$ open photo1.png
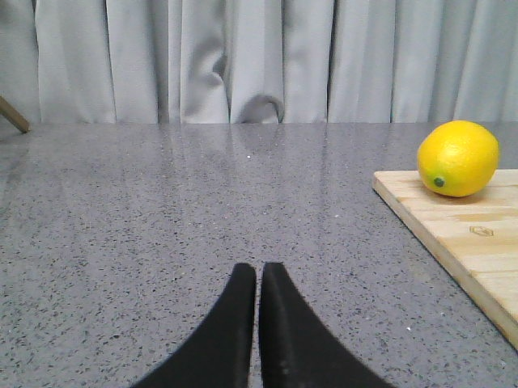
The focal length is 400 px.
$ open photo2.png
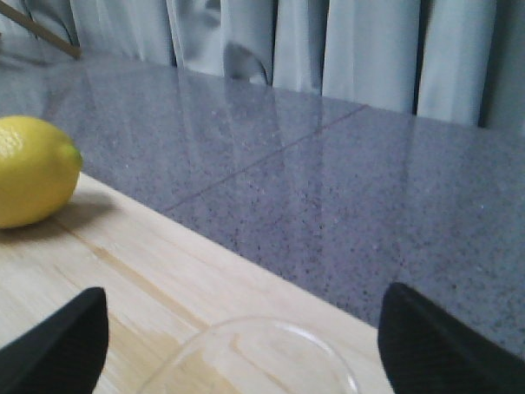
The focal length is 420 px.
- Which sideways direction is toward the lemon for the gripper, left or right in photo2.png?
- Left
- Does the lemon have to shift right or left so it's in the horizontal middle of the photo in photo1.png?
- Left
